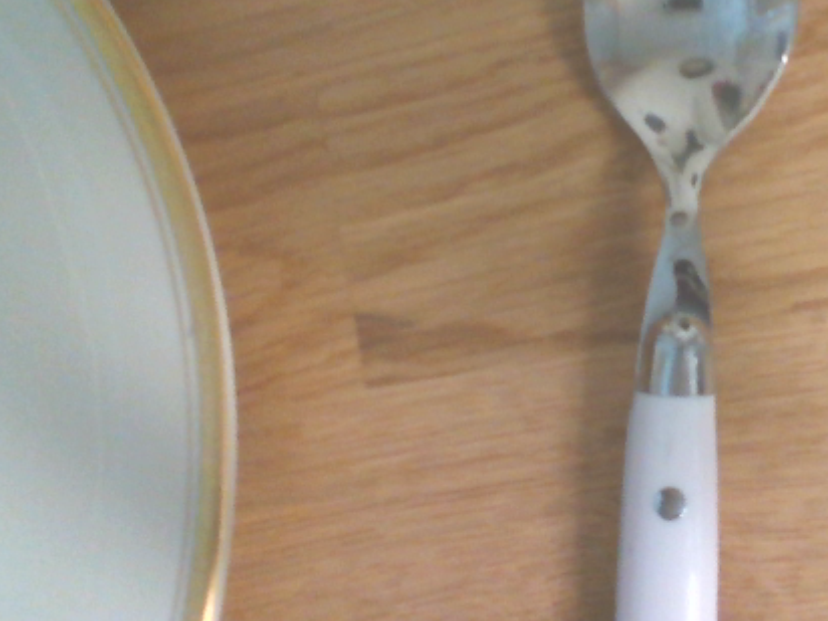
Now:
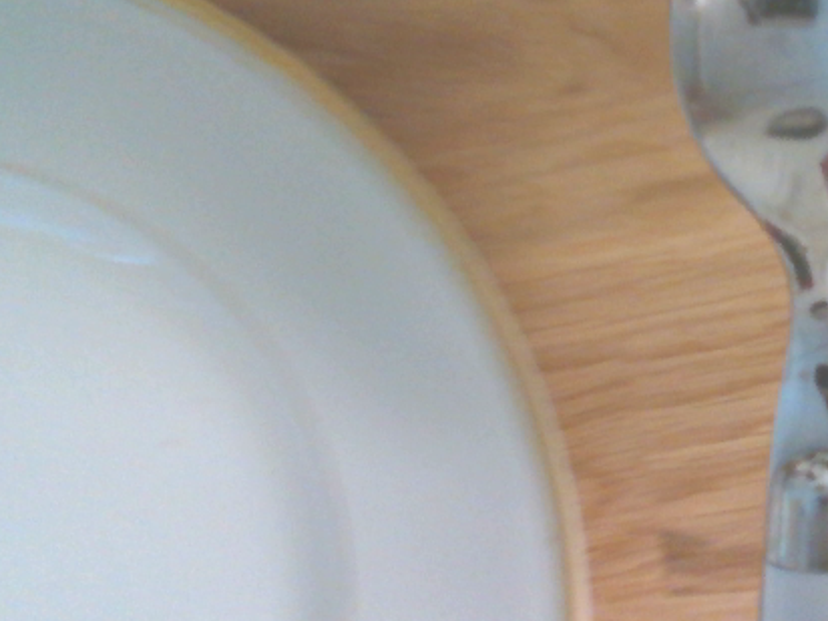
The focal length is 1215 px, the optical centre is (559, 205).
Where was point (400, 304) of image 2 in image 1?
[21, 62]
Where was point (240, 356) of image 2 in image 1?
out of view
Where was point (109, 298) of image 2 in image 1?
out of view
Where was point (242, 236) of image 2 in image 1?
out of view
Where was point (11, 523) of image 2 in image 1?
out of view
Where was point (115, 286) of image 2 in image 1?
out of view
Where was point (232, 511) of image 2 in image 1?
out of view
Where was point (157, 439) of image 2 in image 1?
out of view
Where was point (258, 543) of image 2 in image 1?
out of view
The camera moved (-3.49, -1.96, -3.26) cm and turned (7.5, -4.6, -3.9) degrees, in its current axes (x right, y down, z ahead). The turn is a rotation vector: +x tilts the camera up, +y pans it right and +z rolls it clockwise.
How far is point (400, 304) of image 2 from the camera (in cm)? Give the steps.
In image 1: (21, 62)
Lens distortion: small
With the camera's turn undone = (21, 62) rotated by (-7.5, 4.6, 3.9) degrees = (143, 192)
Shift in x = 143 − 400 = -257 px
Pixels from centre = 143 − 559 = -416 px
Depth = (focal length × move right − pixels from centre × move ahead) / shift = (1215 × (-3.49) − (-416) × (-3.26)) / (-257) = (-4240.35 − 1356.16) / (-257) = -5596.51 / (-257) = 21.8 cm
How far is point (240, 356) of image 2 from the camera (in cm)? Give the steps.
In image 1: out of view, so can't triangulate
Depth by eye ≈ 23.5 cm
